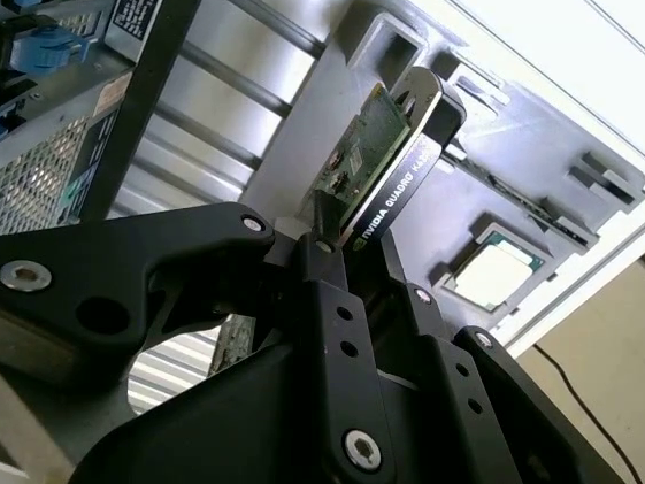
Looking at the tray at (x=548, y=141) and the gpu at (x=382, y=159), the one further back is the tray.
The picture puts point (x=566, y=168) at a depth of 279 mm.
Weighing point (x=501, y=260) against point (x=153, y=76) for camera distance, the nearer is point (x=153, y=76).
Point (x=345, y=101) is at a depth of 263 mm.
